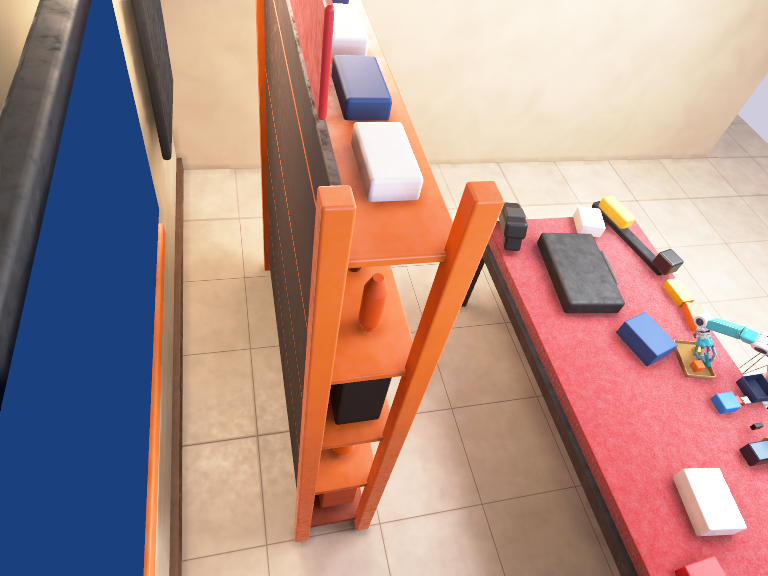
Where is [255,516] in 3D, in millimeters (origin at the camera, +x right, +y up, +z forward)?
(-677, -1204, 2895)

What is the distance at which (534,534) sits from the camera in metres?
3.049

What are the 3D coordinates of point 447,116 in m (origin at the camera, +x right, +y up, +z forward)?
(0.538, 1.454, 4.659)

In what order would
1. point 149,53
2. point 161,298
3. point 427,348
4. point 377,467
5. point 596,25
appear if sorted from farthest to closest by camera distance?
point 596,25, point 149,53, point 377,467, point 161,298, point 427,348

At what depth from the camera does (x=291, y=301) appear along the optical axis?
7.635ft

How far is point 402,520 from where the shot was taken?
9.817 feet

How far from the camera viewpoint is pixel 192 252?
156.04 inches

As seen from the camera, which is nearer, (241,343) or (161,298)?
(161,298)

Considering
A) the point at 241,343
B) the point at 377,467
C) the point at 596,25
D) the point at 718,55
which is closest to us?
the point at 377,467

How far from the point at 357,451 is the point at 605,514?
114.2cm

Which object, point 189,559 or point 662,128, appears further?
point 662,128

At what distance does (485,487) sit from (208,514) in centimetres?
153.5

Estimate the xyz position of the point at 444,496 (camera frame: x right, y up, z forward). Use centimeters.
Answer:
(34.2, -118.0, 310.9)

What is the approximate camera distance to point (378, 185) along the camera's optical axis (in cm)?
136.3

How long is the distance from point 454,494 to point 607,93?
370.5cm

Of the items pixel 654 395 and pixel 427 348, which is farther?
pixel 654 395

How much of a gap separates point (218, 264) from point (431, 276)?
1.561 m

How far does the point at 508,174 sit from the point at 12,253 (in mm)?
4821

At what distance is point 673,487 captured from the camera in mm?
2476

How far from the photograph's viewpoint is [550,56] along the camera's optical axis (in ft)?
14.496

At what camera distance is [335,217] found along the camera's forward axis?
1081 millimetres

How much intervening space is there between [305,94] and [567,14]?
11.639ft

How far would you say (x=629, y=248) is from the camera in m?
3.468
